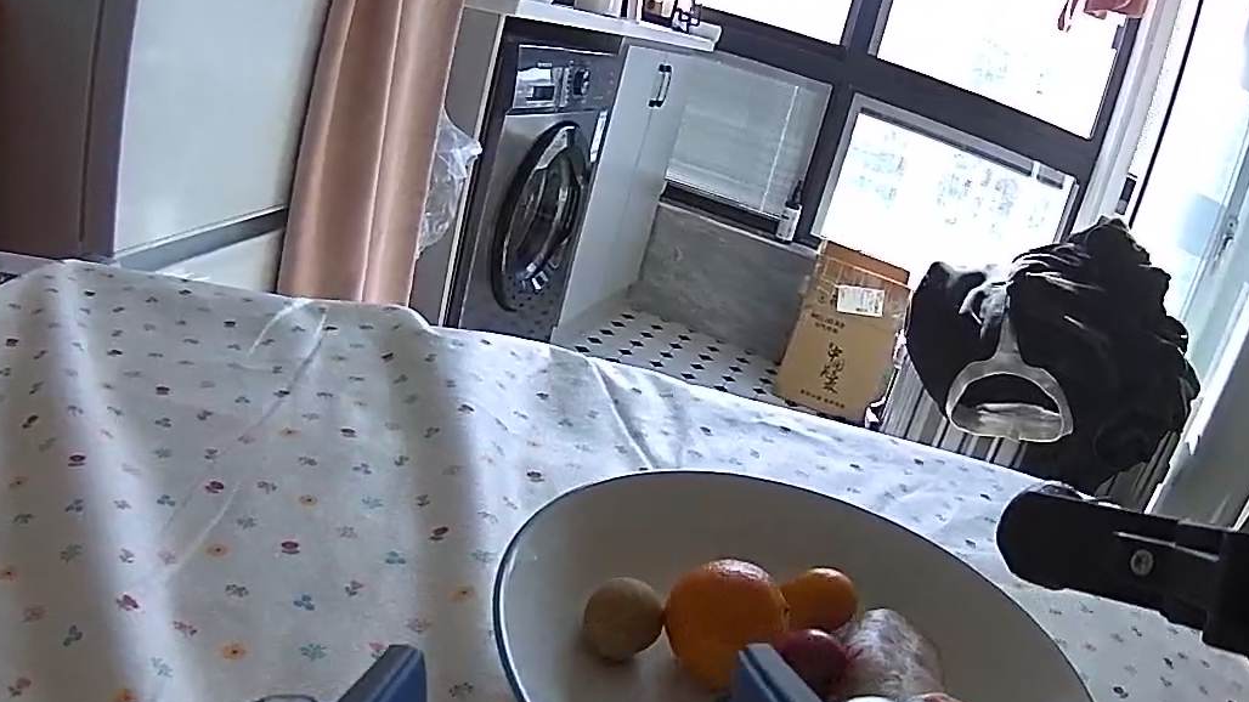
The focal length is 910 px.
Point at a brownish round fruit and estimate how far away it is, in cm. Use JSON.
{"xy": [623, 622], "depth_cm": 27.7}
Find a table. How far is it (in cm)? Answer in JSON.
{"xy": [21, 490], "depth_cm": 28.1}
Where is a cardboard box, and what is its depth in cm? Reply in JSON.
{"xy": [841, 343], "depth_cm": 241.9}
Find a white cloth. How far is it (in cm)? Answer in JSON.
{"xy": [168, 466], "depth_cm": 32.6}
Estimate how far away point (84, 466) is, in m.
0.29
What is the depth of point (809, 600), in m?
0.31
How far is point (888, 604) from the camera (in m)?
0.33
